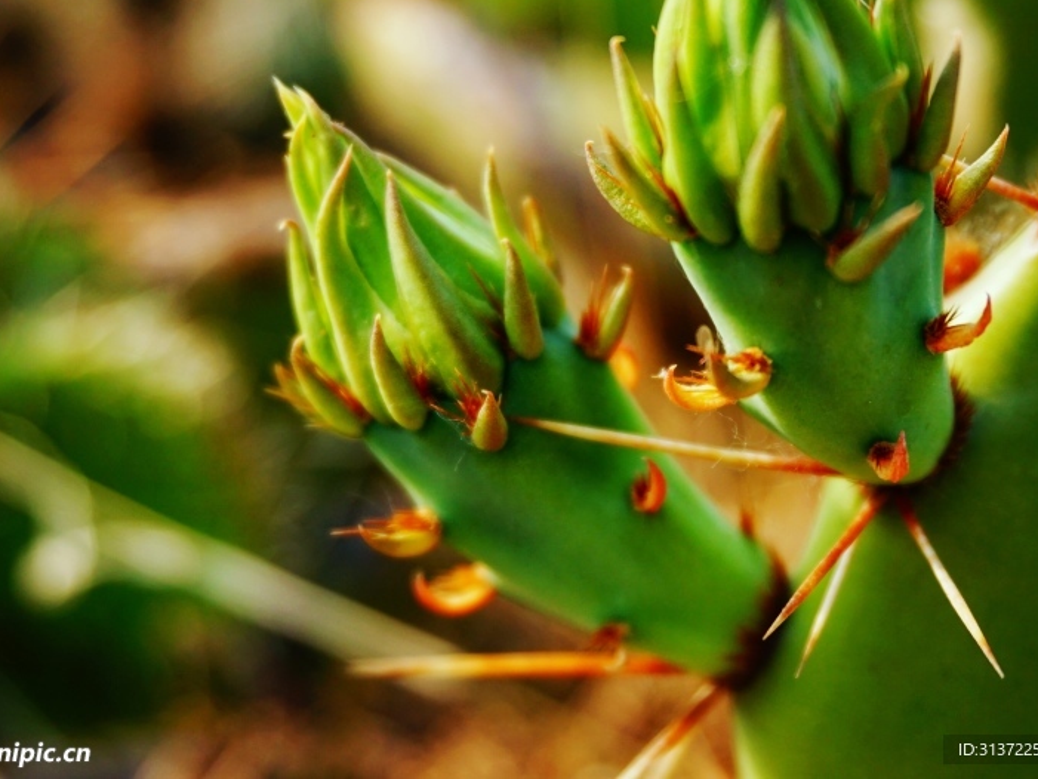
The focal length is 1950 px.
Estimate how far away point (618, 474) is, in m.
0.12
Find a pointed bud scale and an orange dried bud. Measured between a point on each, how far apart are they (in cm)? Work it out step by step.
Pointed bud scale: at (347, 292), depth: about 11.2 cm
Orange dried bud: at (399, 533), depth: about 11.6 cm
Offset in the image plane: about 1.5 cm
Depth offset = 11.6 - 11.2 = 0.4 cm
Total distance = sqrt(offset in the image plane^2 + depth offset^2) = sqrt(1.5^2 + 0.4^2) = 1.6 cm
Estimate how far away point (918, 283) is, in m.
0.11
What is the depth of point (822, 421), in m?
0.11
